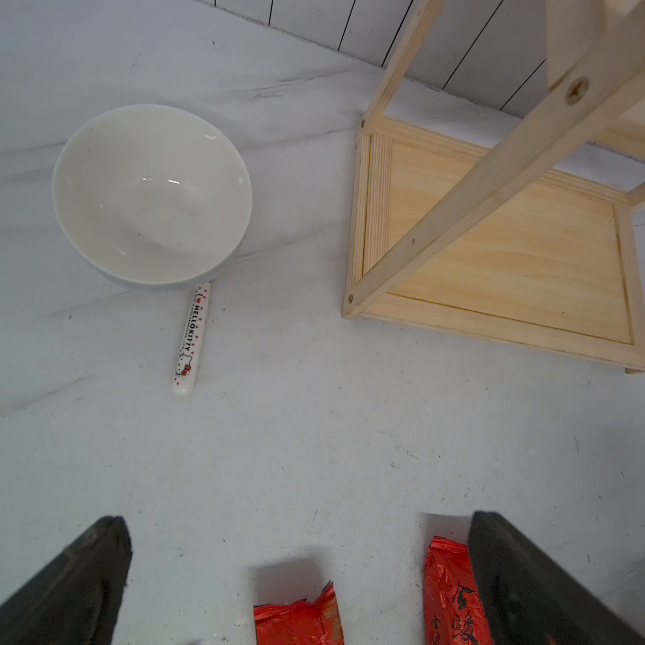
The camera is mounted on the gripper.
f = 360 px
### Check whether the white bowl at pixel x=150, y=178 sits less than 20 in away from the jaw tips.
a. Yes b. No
a. Yes

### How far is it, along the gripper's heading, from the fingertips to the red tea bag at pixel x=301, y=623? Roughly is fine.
2 in

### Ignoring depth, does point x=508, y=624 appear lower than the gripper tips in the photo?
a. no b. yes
b. yes

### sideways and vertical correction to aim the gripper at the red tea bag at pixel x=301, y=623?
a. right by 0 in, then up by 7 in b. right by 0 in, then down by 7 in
b. right by 0 in, then down by 7 in

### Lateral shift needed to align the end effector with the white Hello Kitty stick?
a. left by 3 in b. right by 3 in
a. left by 3 in

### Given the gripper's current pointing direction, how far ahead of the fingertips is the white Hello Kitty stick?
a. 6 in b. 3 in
a. 6 in

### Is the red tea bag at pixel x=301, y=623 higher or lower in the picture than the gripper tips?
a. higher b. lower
b. lower

